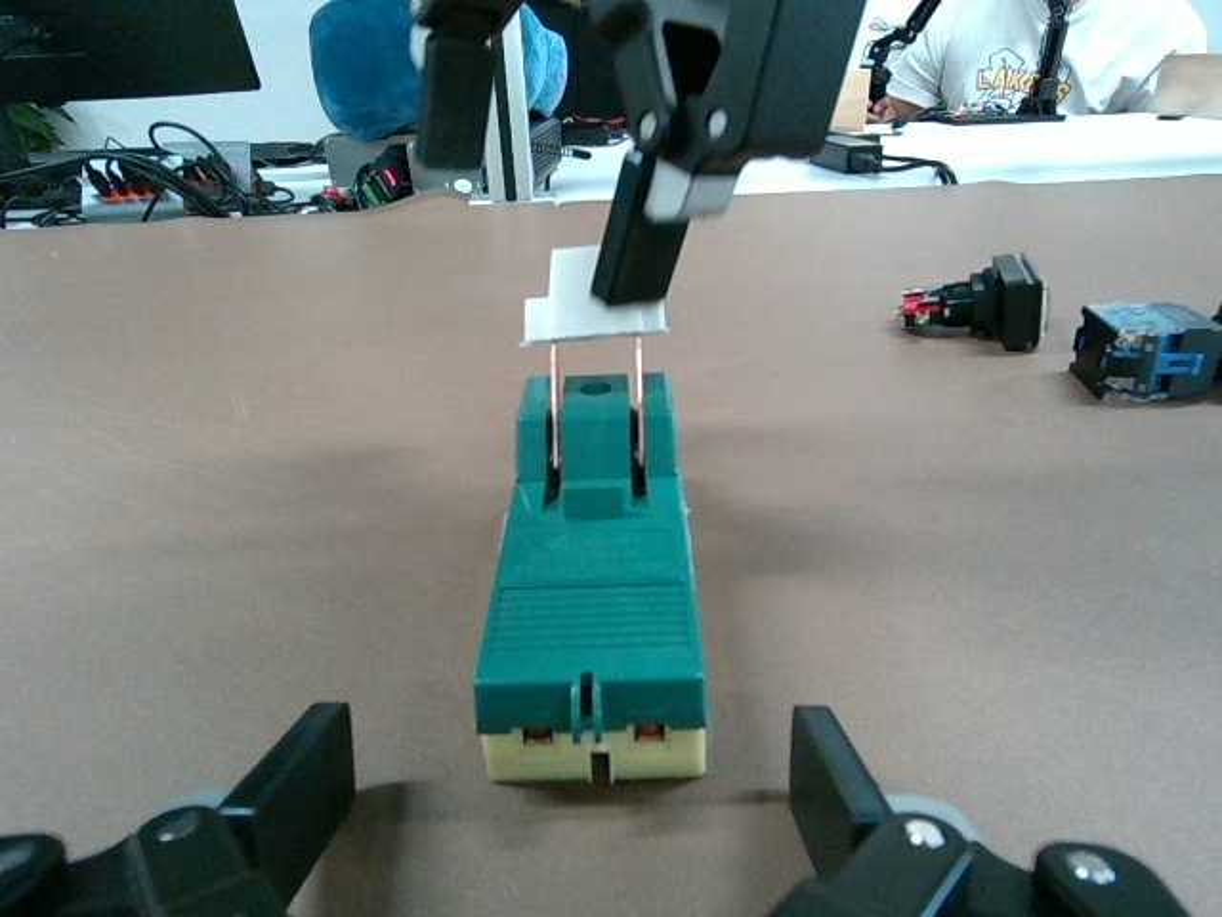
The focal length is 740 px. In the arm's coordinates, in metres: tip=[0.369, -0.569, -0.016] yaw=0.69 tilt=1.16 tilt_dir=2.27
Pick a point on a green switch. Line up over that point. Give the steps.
Green switch: pixel (594, 612)
Going straight down, the gripper lands at: (570, 746)
Gap right in the image: about 0.008 m
Gap up in the image: about 0.002 m
Image right, in the arm's axes = (cos(yaw), sin(yaw)) = (cos(0.69), sin(0.69)) = (0.771, 0.637)
Image up, in the arm's axes = (-sin(yaw), cos(yaw)) = (-0.637, 0.771)
Move = gap right * image right + gap up * image up = 0.008 * (0.771, 0.637) + 0.002 * (-0.637, 0.771) = (0.005, 0.007) m
Target = tip + move = (0.369, -0.569) + (0.005, 0.007) = (0.374, -0.562) m
Distance to move = sqrt(0.005^2 + 0.007^2) = 0.009 m
Lined up before moving (within 0.02 m)? 0.009 < 0.02, so yes
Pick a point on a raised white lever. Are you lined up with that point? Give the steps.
Raised white lever: pixel (596, 304)
Going straight down, the gripper lands at: (570, 746)
Gap right in the image: about 0.008 m
Gap up in the image: about 0.082 m
Image right, in the arm's axes = (cos(yaw), sin(yaw)) = (cos(0.69), sin(0.69)) = (0.771, 0.637)
Image up, in the arm's axes = (-sin(yaw), cos(yaw)) = (-0.637, 0.771)
Move = gap right * image right + gap up * image up = 0.008 * (0.771, 0.637) + 0.082 * (-0.637, 0.771) = (-0.046, 0.068) m
Target = tip + move = (0.369, -0.569) + (-0.046, 0.068) = (0.323, -0.501) m
Distance to move = sqrt((-0.046)^2 + 0.068^2) = 0.082 m
Lined up (within 0.02 m)? 0.082 >= 0.02, so no
